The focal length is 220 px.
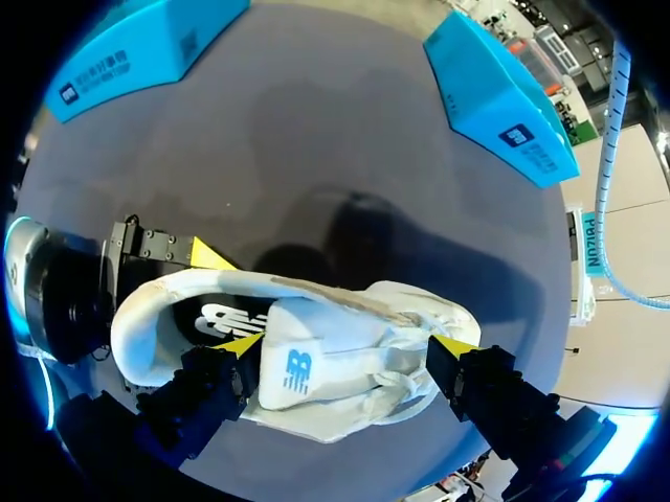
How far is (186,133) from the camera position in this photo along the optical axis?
16.0cm

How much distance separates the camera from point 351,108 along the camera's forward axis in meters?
0.225

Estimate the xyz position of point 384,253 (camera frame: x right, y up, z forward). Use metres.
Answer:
(0.036, 0.004, 0.221)

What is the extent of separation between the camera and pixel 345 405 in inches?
4.15

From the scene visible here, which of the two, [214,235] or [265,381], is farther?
[214,235]

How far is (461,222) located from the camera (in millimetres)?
264

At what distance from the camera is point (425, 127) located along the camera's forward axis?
0.860 ft

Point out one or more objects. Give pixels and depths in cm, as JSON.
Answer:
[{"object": "tongue", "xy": [303, 366], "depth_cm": 9.5}]

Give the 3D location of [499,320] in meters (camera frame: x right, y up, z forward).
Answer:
(0.241, -0.102, 0.283)

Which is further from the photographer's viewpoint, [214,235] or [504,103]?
[504,103]

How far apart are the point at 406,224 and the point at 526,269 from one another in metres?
0.298

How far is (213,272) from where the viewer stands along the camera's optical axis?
9.6cm

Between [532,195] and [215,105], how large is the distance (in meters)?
0.615

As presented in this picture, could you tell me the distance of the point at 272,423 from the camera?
0.084m

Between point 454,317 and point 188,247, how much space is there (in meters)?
0.216

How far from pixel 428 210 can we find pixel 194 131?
11.18 inches

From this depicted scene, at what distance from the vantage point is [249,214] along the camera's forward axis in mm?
181

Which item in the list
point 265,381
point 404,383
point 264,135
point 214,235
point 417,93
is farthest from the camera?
point 417,93
